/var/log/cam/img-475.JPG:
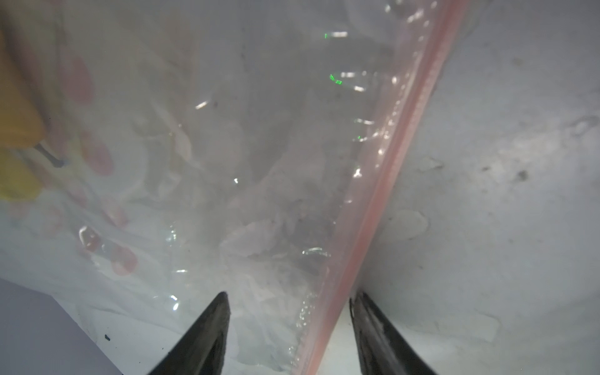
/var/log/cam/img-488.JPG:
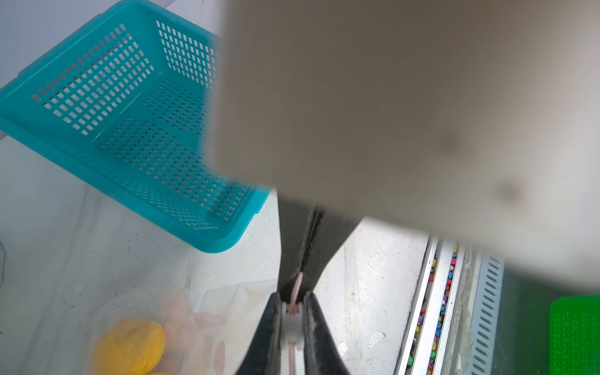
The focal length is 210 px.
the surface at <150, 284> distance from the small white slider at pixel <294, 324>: 31.2 cm
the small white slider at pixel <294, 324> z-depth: 8.9 cm
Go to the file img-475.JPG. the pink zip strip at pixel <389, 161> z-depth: 7.3 cm
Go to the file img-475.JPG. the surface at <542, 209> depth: 6.3 cm
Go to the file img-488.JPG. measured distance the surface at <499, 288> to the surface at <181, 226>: 51.2 cm
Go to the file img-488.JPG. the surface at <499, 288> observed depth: 36.1 cm
